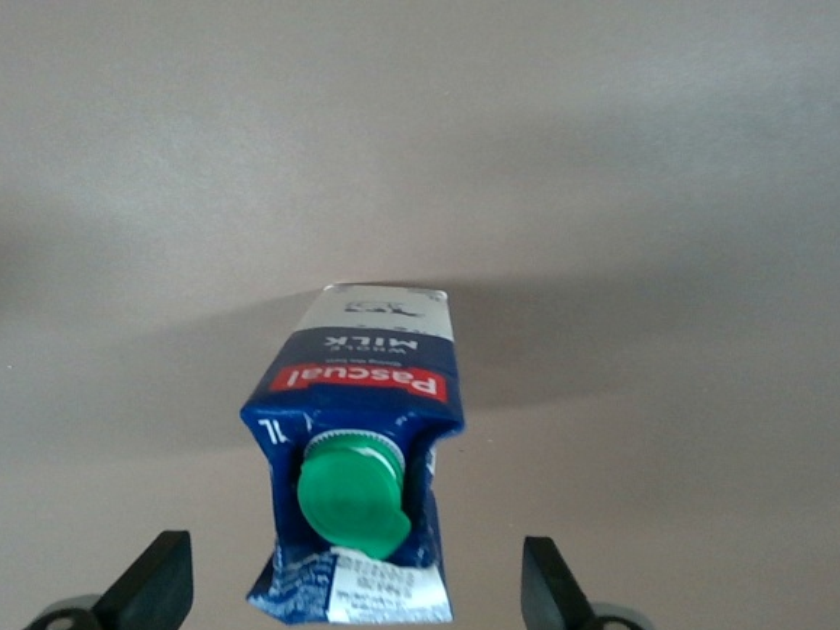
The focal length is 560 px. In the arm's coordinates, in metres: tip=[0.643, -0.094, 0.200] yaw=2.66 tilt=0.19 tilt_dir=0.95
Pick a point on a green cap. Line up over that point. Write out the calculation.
Green cap: pixel (351, 475)
Where the gripper would land: (358, 562)
Error right in the picture ≈ -0.001 m
Error up in the picture ≈ 0.031 m
Picture right, in the arm's axes = (cos(yaw), sin(yaw)) = (cos(2.66), sin(2.66)) = (-0.886, 0.463)
Picture up, in the arm's axes = (-sin(yaw), cos(yaw)) = (-0.463, -0.886)
Move = error right · picture right + error up · picture up = -0.001 · (-0.886, 0.463) + 0.031 · (-0.463, -0.886) = (-0.013, -0.028) m
New position = tip + move = (0.643, -0.094) + (-0.013, -0.028) = (0.630, -0.122) m
Length of the move = √((-0.013)² + (-0.028)²) = 0.031 m
Lined up to begin with (within 0.02 m)? 0.031 ≥ 0.02, so no
